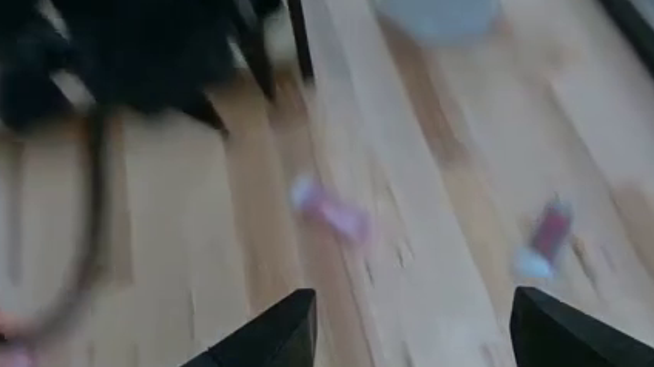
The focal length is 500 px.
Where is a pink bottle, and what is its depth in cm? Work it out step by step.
Location: (347, 219)
Opposite edges: (291, 185), (368, 234)
Apparent span = √((368 - 291)² + (234 - 185)²) = 91 px
Physical span ≈ 8.0 cm
Depth = focal length × physical span / apparent span = 500 × 8.0 / 91 = 44.0 cm
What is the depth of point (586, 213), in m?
0.41
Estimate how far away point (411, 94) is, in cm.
46.9
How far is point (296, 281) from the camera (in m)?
0.39
